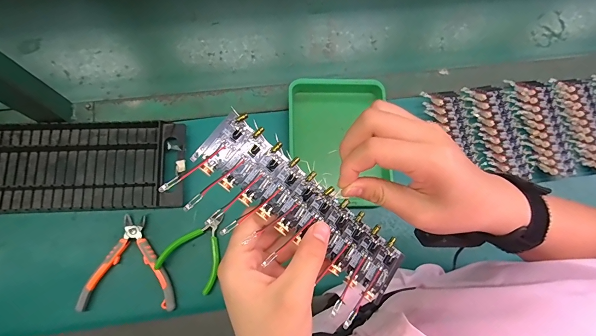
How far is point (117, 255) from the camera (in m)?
0.47
